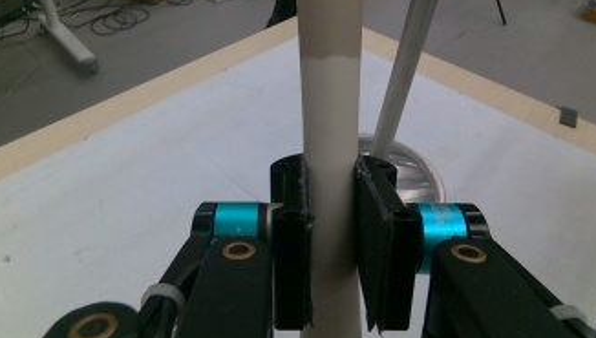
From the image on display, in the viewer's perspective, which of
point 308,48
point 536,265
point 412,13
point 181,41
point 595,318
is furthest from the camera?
point 181,41

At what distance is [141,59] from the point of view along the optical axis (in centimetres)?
171.9

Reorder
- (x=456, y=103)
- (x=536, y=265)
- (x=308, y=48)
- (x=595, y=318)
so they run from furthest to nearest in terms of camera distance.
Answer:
(x=456, y=103) > (x=536, y=265) > (x=595, y=318) > (x=308, y=48)

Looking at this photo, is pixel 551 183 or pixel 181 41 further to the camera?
pixel 181 41

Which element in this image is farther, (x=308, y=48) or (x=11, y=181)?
(x=11, y=181)

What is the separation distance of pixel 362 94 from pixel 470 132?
5.59 inches

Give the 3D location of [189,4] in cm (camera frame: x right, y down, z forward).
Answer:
(-59.3, -89.6, 214.6)

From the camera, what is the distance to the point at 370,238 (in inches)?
3.42

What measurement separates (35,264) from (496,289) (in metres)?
0.354

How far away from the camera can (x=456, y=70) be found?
624mm

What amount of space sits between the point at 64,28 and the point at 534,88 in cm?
212.2

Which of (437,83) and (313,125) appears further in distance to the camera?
(437,83)

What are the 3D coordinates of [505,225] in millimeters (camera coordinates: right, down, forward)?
(199, 55, 383)

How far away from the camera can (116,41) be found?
1.819 metres

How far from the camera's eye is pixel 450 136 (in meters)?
0.478

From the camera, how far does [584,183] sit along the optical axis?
43.8cm

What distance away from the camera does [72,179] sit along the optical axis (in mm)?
379

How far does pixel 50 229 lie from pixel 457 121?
459mm

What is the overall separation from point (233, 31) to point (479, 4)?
159.6 cm

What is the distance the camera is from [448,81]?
23.32 inches

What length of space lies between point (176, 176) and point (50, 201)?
0.375ft

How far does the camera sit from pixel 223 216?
0.275 ft

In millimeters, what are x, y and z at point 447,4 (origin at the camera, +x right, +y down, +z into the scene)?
(918, -1015, 2454)
